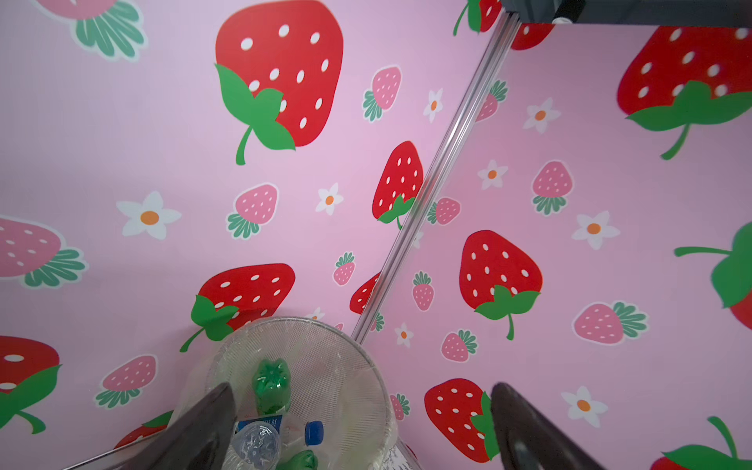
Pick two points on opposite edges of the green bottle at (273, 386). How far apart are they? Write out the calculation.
Actual size ~ 5.7 cm
Edges: (253, 387), (289, 386)
Size in the image = sqrt((289 - 253)**2 + (387 - 386)**2) = 36 px
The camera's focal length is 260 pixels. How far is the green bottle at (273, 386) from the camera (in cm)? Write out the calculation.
Distance from the camera = focal length * actual size / size in the image = 260 * 5.7 / 36 = 41.2 cm
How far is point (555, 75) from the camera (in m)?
0.519
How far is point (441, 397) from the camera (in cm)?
65.6
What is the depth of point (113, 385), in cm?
39.8
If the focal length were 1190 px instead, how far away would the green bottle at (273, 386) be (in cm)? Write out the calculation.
Distance from the camera = focal length * actual size / size in the image = 1190 * 5.7 / 36 = 188.4 cm
